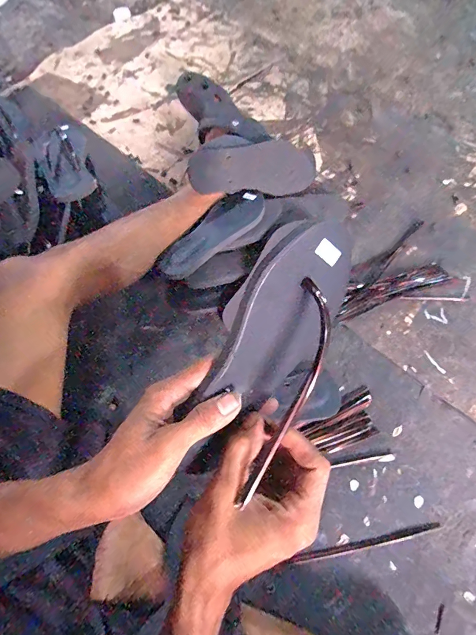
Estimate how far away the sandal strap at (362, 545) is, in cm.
48.4
